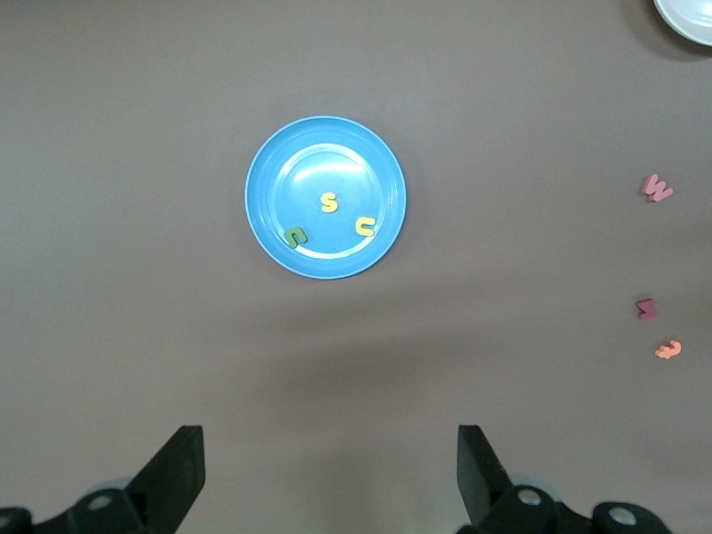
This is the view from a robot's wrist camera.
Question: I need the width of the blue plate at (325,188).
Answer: 197mm

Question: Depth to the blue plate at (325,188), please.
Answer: 541mm

